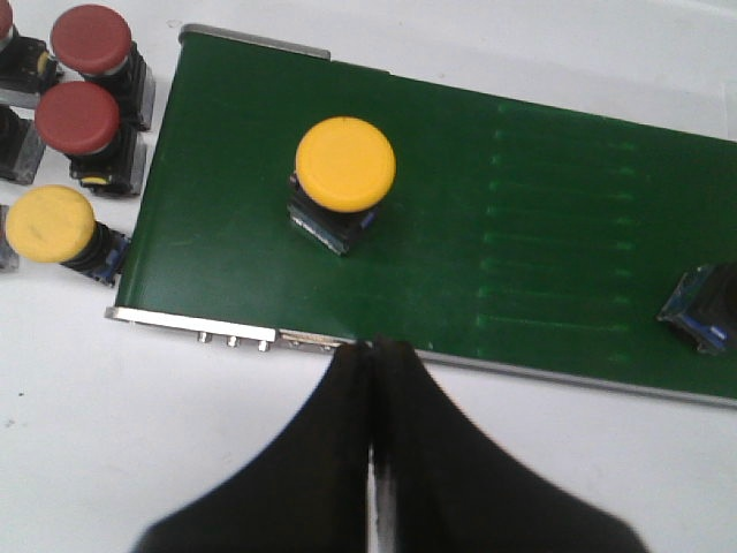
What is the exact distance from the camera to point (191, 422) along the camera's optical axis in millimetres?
322

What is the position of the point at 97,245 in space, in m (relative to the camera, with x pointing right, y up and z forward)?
(-0.139, 0.003, 0.291)

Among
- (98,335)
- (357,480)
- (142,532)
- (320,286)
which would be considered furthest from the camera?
(98,335)

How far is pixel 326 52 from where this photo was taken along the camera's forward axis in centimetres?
30.6

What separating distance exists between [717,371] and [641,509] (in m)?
0.107

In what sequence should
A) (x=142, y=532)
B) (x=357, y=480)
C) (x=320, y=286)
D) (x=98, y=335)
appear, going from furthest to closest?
(x=98, y=335), (x=142, y=532), (x=320, y=286), (x=357, y=480)

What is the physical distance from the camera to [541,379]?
1.168 ft

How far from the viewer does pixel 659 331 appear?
0.976 feet

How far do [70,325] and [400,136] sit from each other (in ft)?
0.705

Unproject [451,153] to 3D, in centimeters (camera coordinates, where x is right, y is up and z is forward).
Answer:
(4.5, 5.2, 30.5)

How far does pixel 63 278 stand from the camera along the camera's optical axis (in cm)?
33.0

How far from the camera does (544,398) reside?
0.354m

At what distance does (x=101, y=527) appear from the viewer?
304 millimetres

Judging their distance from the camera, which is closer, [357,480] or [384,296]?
[357,480]

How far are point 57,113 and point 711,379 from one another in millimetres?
353

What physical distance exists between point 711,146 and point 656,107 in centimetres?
9.5

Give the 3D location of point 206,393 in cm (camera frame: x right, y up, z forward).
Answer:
(-9.4, -8.2, 32.7)

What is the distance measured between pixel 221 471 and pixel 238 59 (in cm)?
22.6

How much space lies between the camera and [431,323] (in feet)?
0.928

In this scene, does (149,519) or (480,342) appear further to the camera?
(149,519)

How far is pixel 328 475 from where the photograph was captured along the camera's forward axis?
2.73 inches

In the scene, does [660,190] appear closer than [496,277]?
No

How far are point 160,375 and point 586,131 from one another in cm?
27.8
